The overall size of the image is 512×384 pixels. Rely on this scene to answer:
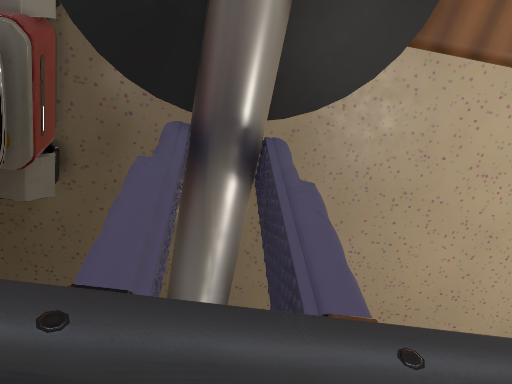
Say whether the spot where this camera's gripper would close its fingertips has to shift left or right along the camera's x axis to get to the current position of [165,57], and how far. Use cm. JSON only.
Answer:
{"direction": "left", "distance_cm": 3.7}

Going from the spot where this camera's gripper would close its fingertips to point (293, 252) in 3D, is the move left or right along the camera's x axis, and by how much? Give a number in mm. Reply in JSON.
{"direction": "right", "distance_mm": 25}

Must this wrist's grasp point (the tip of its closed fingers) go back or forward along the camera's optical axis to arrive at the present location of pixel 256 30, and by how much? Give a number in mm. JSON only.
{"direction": "back", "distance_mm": 34}

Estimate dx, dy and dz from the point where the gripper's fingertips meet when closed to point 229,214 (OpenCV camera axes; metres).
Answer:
(0.002, 0.028, 0.003)

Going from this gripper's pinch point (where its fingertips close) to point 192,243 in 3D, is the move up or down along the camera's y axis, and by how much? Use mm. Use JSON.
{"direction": "down", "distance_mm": 42}

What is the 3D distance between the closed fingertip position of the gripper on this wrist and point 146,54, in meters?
0.092

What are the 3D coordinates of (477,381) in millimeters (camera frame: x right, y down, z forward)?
(37, 32, 75)

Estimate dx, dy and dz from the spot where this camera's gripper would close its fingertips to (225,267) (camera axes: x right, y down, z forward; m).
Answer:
(0.000, 0.055, 0.018)

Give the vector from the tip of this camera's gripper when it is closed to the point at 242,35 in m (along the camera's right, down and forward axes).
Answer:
(0.010, -0.043, -0.033)

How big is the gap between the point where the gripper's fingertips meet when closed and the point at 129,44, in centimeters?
9.9

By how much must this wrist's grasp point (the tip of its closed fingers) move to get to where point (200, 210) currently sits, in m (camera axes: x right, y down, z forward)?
(-0.011, 0.026, 0.001)

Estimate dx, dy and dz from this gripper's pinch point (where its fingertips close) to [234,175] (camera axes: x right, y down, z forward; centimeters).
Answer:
(0.5, 1.0, -0.6)

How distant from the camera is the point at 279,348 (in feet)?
0.238

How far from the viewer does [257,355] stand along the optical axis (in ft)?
0.231

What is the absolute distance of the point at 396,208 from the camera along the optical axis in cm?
127.5

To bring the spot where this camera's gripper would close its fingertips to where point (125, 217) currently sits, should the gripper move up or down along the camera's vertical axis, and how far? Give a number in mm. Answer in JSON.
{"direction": "down", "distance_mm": 24}

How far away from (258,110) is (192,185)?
4.6cm

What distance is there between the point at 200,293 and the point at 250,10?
0.445 ft

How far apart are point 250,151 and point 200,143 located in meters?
0.022

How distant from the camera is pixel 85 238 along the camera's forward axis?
1238 mm
